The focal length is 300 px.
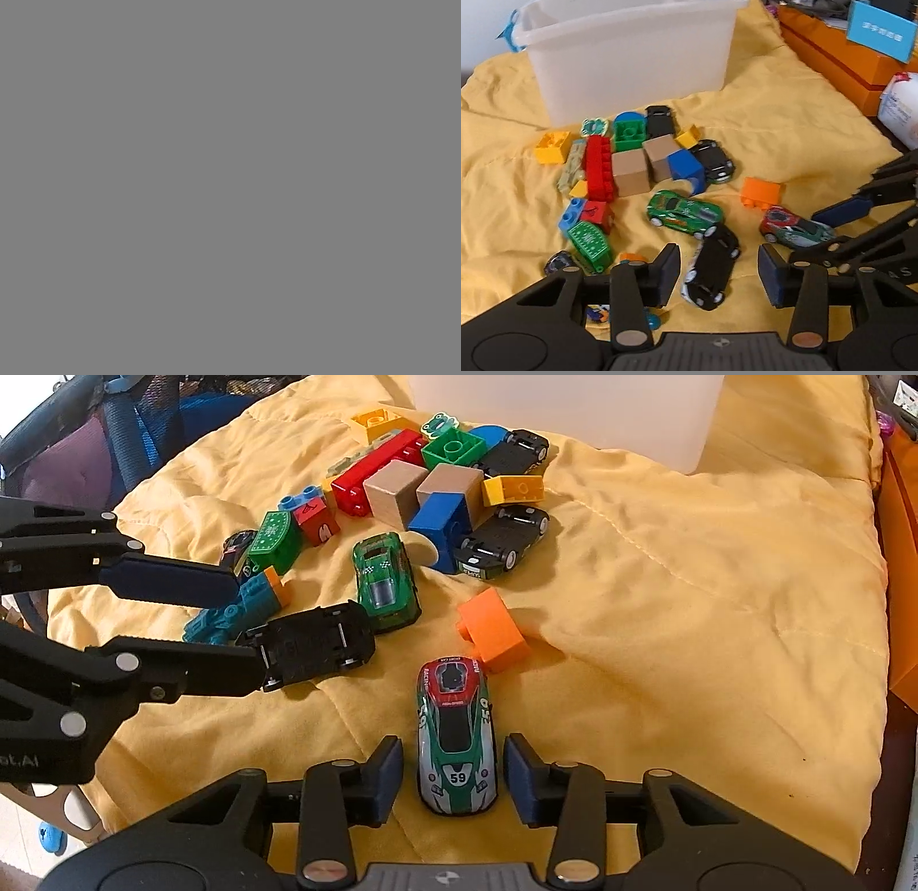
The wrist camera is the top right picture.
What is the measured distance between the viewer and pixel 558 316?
67 mm

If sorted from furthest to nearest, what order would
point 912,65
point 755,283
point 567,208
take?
point 912,65
point 567,208
point 755,283

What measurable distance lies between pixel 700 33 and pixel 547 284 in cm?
31.2

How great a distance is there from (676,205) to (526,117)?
0.262m

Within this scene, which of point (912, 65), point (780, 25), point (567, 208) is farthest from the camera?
point (780, 25)

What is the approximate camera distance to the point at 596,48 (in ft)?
0.891

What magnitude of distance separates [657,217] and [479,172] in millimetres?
220

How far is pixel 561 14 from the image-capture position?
0.348m

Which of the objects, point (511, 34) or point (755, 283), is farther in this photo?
point (511, 34)

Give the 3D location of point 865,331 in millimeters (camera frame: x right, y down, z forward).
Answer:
(41, 35, 55)

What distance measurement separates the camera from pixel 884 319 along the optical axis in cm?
5.8

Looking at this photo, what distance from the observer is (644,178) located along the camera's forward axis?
0.252 metres

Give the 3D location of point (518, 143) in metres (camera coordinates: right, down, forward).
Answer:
(-0.199, -0.048, 0.302)

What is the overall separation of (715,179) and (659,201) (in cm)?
5.2

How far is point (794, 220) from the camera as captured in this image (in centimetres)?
21.8

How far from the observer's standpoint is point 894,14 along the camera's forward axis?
27.1cm

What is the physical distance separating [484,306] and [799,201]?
0.918 ft

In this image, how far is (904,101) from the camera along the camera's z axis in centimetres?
30.8

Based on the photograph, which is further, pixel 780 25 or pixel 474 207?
pixel 780 25

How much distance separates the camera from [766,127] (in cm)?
32.5

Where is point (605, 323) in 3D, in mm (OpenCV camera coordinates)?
(-57, 91, 177)

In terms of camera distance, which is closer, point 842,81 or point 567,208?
point 567,208

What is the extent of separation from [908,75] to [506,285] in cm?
49.6
